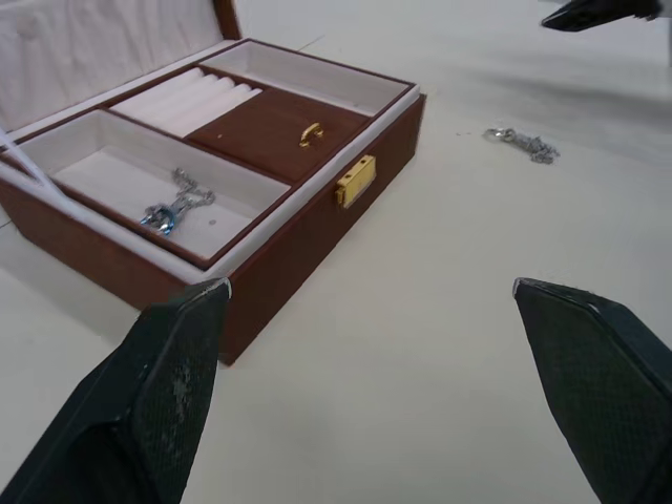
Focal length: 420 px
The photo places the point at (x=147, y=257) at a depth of 181 mm.
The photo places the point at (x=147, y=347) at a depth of 64 mm.
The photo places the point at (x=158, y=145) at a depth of 252 mm.
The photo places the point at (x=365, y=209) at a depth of 290 mm.
